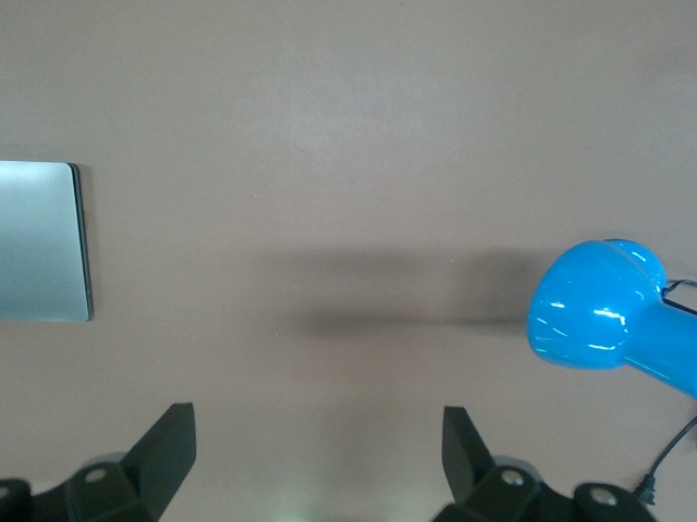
Question: Quick one: the spot at pixel (672,463) or the spot at pixel (619,101), which is farther out from the camera?
Answer: The spot at pixel (672,463).

Question: Distance of the spot at pixel (377,70) from the lens?
Answer: 50.8 centimetres.

Question: Could you check which is nearer to the camera, the spot at pixel (28,352) or the spot at pixel (94,72)?
Answer: The spot at pixel (94,72).

